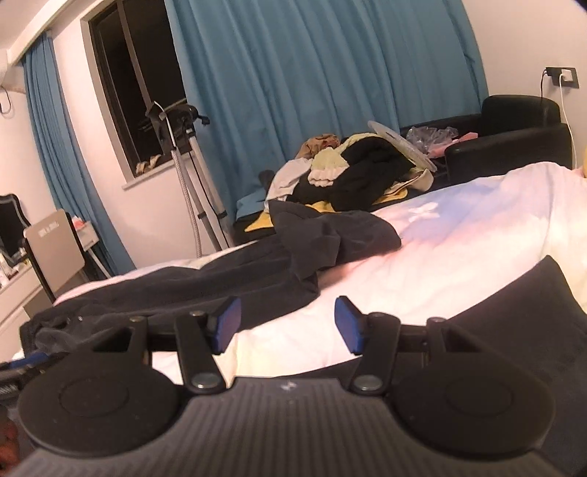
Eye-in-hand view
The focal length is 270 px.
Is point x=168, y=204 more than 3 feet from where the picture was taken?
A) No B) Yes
B) Yes

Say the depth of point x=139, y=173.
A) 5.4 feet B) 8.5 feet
A) 5.4 feet

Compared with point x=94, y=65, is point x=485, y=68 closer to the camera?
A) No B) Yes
B) Yes

